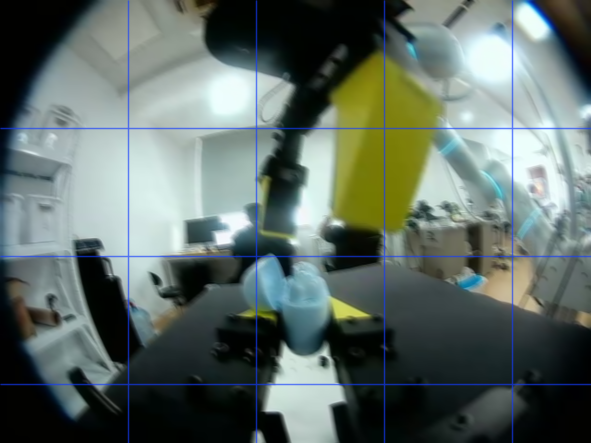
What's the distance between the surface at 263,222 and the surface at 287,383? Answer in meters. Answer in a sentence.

It's about 0.20 m.

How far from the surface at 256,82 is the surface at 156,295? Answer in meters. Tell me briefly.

Approximately 2.60 m.

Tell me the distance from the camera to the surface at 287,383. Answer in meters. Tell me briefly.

Somewhere near 0.17 m.

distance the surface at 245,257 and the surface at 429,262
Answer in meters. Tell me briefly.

Straight line: 1.76 m.

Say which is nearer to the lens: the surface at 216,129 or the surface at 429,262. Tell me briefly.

The surface at 429,262, by the look of it.

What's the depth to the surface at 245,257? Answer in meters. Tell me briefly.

1.62 m from the camera.

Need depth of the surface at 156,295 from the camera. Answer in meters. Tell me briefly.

Somewhere near 1.65 m.

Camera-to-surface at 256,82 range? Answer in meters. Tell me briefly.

Close to 1.59 m.

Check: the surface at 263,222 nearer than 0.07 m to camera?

no

